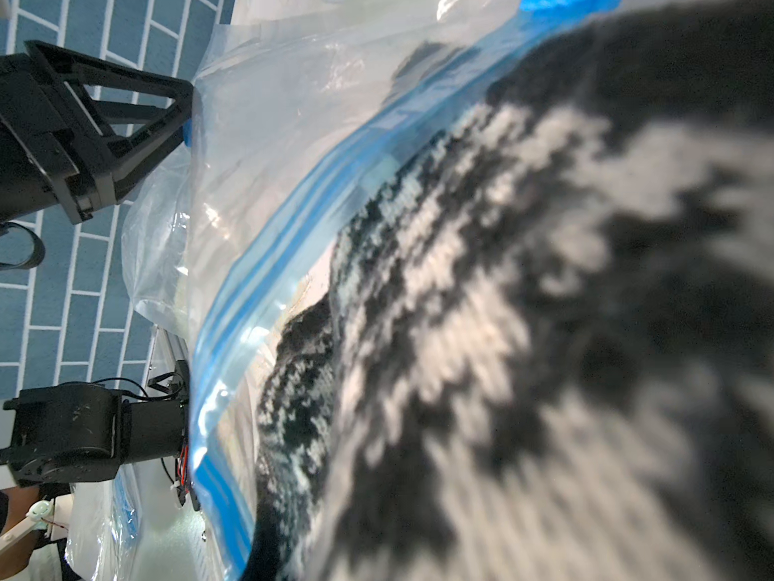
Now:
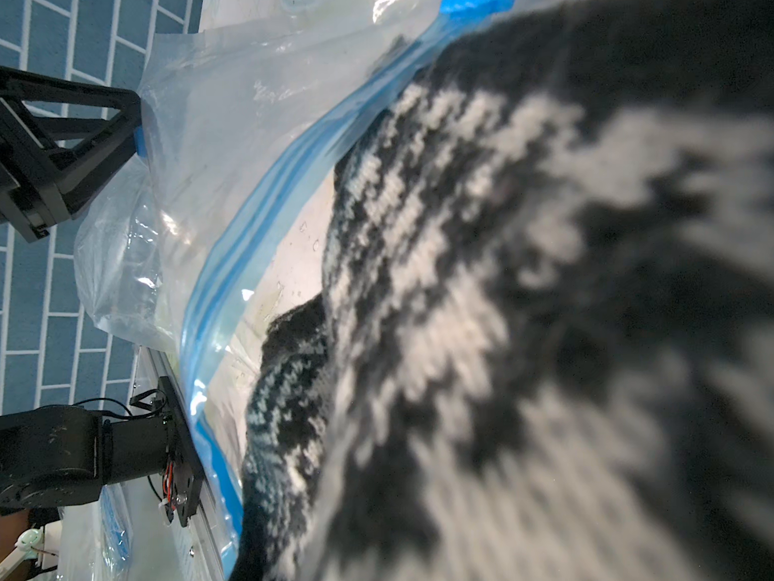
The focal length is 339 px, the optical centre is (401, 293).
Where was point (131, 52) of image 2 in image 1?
[164, 36]
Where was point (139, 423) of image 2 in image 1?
[157, 405]
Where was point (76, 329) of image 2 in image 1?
[97, 308]
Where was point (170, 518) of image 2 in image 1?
[182, 500]
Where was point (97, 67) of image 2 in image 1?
[131, 50]
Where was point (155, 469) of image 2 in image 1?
[170, 451]
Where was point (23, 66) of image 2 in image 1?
[60, 46]
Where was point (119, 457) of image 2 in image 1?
[136, 438]
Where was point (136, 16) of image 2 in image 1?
[171, 1]
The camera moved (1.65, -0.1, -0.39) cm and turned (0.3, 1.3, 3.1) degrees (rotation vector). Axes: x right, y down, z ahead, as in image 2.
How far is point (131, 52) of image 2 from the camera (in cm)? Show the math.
Match in image 1: (164, 36)
Lens distortion: small, but non-square pixels can throw off triangulation
Depth ≈ 47.6 cm
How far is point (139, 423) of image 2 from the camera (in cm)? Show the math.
Match in image 1: (157, 405)
Lens distortion: small, but non-square pixels can throw off triangulation
Depth ≈ 38.7 cm
